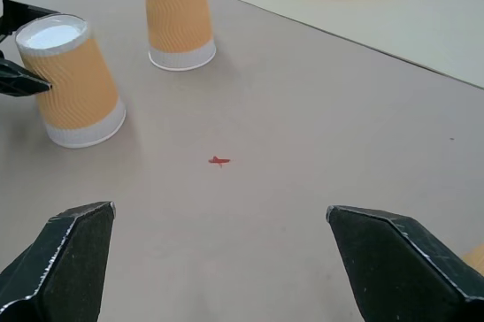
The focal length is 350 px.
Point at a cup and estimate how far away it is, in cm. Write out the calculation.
Location: (83, 111)
Edge pixels: (50, 15), (94, 144)
Size in the image = sqrt((94 - 50)^2 + (144 - 15)^2) = 136 px
Actual size: about 10.7 cm
Depth = focal length * actual size / size in the image = 350 * 10.7 / 136 = 27.5 cm
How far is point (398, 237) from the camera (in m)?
0.072
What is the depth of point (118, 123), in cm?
31.1
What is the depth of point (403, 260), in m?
0.071
